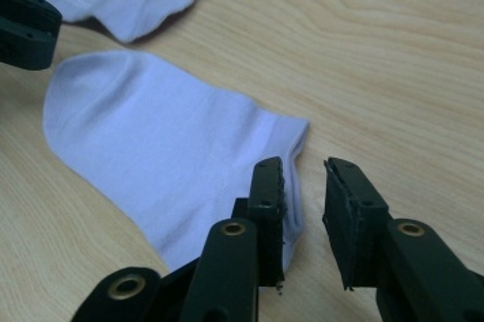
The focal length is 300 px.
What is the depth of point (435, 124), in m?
0.141
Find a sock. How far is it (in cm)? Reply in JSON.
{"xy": [163, 137], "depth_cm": 16.1}
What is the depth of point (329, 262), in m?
0.121
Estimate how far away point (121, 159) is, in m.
0.159
